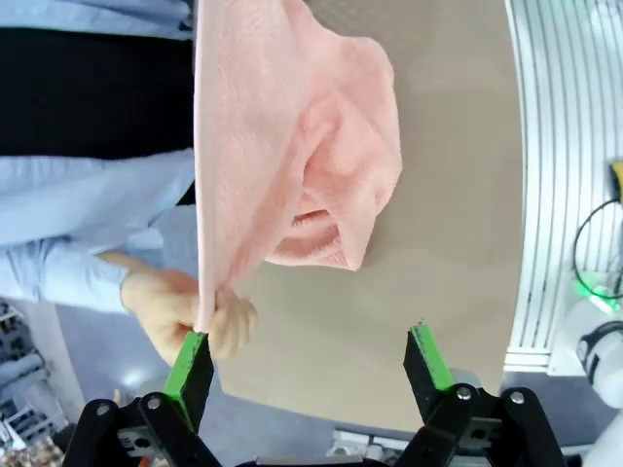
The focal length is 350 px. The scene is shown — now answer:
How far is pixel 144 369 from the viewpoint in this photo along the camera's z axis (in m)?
2.208

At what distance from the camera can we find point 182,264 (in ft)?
6.148

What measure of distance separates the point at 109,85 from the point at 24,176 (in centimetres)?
20.6

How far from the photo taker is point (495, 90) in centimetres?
45.2

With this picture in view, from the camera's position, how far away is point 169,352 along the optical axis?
283mm

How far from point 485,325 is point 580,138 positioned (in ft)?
1.360

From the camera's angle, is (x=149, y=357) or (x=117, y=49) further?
(x=149, y=357)

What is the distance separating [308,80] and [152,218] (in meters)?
0.352

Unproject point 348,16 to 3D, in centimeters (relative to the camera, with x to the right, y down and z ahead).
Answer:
(6.3, -37.5, 50.8)

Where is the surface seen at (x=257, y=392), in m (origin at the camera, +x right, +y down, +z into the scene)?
(-0.117, 0.339, 0.725)

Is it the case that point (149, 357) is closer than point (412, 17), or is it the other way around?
point (412, 17)

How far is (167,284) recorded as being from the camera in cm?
31.0

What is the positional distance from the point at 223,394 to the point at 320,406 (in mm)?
1490

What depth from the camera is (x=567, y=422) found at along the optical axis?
127.4 cm

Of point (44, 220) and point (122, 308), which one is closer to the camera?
point (122, 308)

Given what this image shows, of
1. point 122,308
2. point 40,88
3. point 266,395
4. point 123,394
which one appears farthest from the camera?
point 123,394

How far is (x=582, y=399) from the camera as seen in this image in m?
1.241

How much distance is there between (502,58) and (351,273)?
0.435 meters

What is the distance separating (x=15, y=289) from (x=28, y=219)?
0.113 metres

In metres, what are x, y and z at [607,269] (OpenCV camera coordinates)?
(0.614, 0.061, 0.540)

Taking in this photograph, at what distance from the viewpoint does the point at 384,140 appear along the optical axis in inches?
19.12

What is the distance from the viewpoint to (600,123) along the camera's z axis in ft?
1.640

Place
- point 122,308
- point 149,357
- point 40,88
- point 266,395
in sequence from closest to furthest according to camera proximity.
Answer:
1. point 122,308
2. point 40,88
3. point 266,395
4. point 149,357
